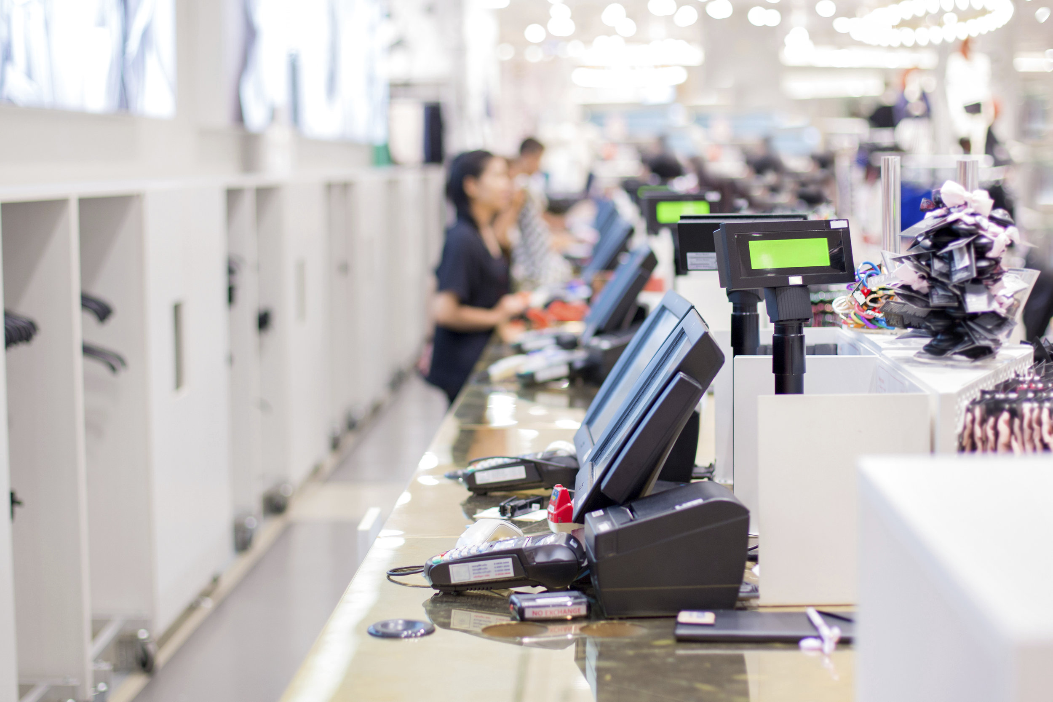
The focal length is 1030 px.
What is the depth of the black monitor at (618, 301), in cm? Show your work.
Endpoints: (647, 245), (586, 344)
True size ≈ 36.7 cm
Apparent size = sqrt((647 - 586)^2 + (344 - 245)^2) = 116 px
Distance = focal length * true size / apparent size = 1030 * 36.7 / 116 = 325.9 cm
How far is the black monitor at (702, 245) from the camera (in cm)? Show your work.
Endpoints: (676, 225), (806, 218)
True size ≈ 24.6 cm
Apparent size = sqrt((806 - 676)^2 + (225 - 218)^2) = 130 px
Distance = focal length * true size / apparent size = 1030 * 24.6 / 130 = 194.9 cm
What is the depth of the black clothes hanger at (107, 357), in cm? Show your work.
Endpoints: (82, 342), (126, 367)
True size ≈ 14.4 cm
Apparent size = sqrt((126 - 82)^2 + (367 - 342)^2) = 51 px
Distance = focal length * true size / apparent size = 1030 * 14.4 / 51 = 290.8 cm
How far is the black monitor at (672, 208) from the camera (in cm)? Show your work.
Endpoints: (642, 211), (718, 211)
True size ≈ 25.6 cm
Apparent size = 718 - 642 = 76 px
Distance = focal length * true size / apparent size = 1030 * 25.6 / 76 = 346.9 cm
